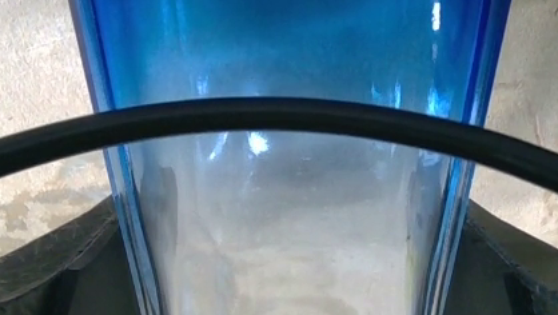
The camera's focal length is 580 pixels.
The depth at the surface at 347,288 is 5 inches.
The distance between the camera and the surface at 35,47 comes out to 7 inches.
The straight-line distance between the surface at 35,47 and the surface at 515,28 is 6 inches.
The surface at 515,28 appears at a camera distance of 7 inches.
For the surface at 505,307 versus the surface at 27,66, the deeper object is the surface at 27,66.
